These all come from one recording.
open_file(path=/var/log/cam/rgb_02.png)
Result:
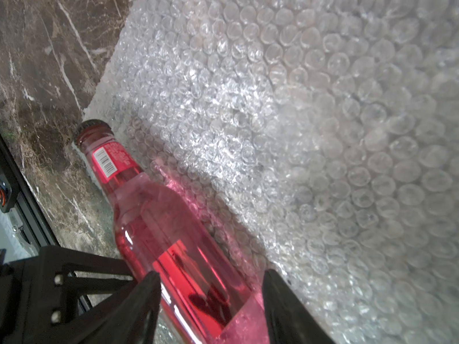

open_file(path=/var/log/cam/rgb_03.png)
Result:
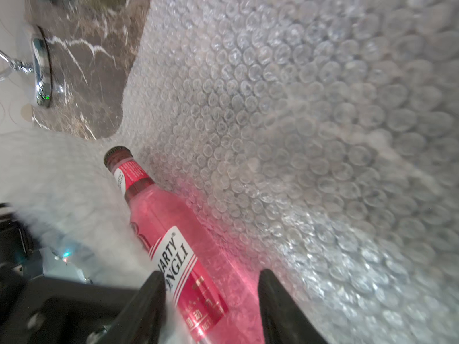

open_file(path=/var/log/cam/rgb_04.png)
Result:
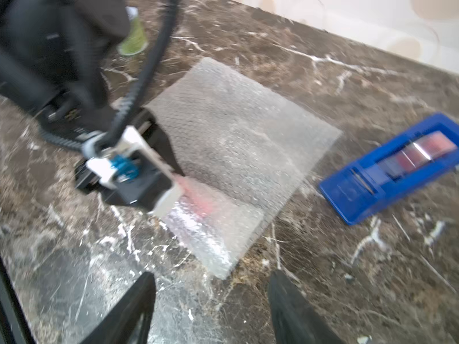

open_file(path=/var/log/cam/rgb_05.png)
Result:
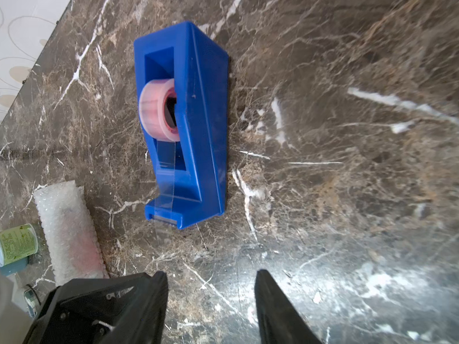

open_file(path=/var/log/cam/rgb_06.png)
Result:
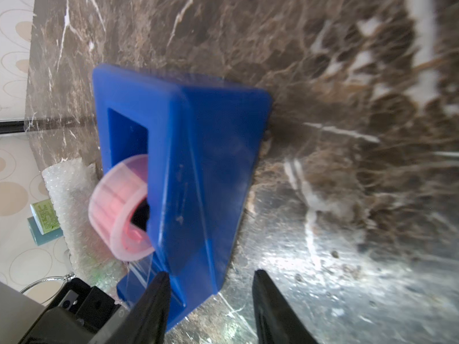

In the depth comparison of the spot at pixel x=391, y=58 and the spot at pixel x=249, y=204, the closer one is the spot at pixel x=391, y=58.
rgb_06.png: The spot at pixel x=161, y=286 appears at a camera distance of 7.9 centimeters.
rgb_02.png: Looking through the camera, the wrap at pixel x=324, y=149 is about 11.5 centimeters away.
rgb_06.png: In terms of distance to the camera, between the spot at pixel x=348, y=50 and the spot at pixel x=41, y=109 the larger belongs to the spot at pixel x=41, y=109.
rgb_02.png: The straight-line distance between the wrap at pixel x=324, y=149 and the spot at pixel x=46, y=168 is 31.5 centimeters.
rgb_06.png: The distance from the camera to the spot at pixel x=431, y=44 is 7.2 centimeters.
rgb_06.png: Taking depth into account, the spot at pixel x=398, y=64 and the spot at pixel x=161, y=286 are 12.2 centimeters apart.
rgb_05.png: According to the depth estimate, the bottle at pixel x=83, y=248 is 29.0 centimeters from the camera.
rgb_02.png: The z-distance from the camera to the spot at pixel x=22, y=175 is 26.1 centimeters.
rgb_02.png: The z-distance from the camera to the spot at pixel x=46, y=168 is 23.0 centimeters.
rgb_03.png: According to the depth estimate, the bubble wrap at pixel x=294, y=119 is 12.2 centimeters from the camera.
